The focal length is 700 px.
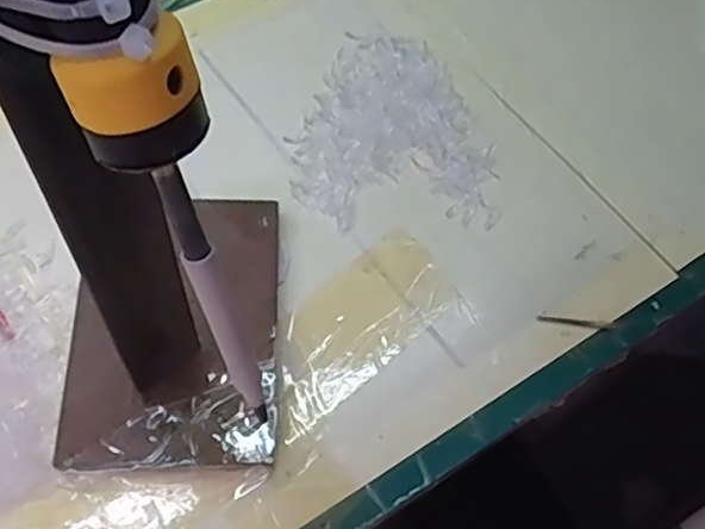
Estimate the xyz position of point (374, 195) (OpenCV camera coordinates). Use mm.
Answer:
(11, -36, 406)

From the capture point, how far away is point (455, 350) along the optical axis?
1.172 ft

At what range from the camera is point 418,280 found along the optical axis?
379 mm

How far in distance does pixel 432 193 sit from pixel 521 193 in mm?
50

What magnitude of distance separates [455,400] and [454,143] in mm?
162

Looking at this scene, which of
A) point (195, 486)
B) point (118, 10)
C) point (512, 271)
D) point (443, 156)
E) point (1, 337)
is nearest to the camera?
point (118, 10)

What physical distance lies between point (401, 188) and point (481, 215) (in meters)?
0.05

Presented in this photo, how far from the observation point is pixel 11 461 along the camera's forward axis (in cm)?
29.5

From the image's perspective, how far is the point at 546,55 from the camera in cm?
48.5

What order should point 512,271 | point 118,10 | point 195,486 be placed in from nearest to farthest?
point 118,10
point 195,486
point 512,271

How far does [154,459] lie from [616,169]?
1.035 ft

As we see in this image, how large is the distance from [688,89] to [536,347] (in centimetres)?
24.5

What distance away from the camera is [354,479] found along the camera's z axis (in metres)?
0.32

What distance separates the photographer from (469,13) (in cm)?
49.9

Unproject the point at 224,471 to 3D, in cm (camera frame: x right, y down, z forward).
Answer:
(-5.9, 9.5, 30.5)

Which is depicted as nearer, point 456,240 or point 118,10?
point 118,10

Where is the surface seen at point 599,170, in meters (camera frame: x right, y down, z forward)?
(0.145, -0.051, 0.436)

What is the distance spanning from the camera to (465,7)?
0.50 m

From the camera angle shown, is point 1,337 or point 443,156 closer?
point 1,337

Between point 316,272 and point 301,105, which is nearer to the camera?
point 316,272

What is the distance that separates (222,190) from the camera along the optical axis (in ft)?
1.31

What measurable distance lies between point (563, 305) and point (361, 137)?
0.497 feet

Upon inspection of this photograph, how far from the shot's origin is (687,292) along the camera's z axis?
1.290ft
